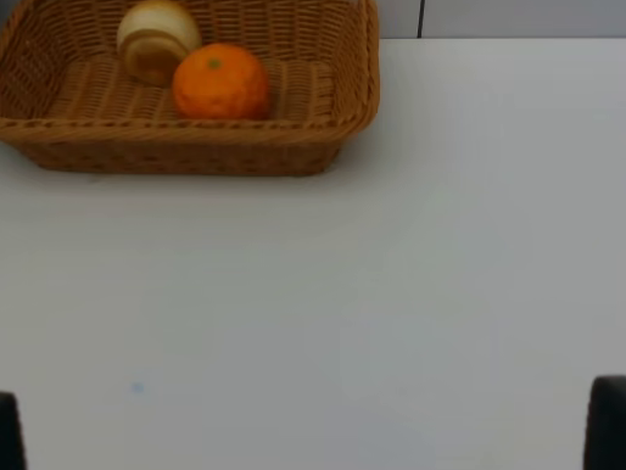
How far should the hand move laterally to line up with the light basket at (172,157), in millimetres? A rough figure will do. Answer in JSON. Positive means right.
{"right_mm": -78}
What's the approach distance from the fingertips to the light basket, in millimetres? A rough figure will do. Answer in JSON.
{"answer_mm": 405}
